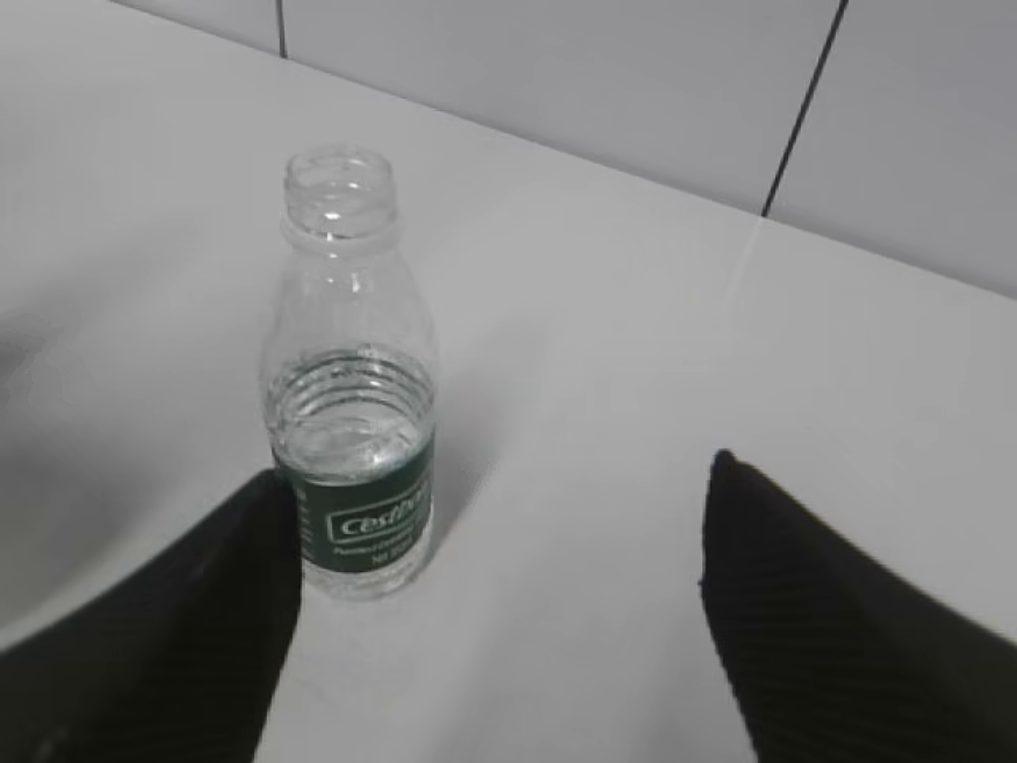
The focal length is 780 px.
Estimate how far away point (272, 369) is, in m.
0.233
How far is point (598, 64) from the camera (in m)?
0.528
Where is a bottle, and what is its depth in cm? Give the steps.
Position in the image: (351, 348)
Opposite edges: (261, 371), (434, 371)
Span in the image = 434 − 261 = 173 px
Real span ≈ 5.4 cm
Depth = focal length × real span ÷ span in the image = 780 × 5.4 ÷ 173 = 24.3 cm
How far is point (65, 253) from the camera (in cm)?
43.6
